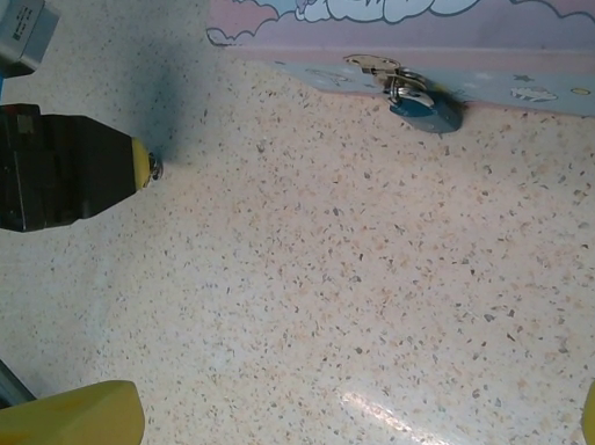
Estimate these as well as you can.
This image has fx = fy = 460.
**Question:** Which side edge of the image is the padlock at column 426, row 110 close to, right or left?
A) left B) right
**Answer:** B)

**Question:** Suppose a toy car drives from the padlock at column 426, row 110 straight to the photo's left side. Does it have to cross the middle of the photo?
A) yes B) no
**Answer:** A)

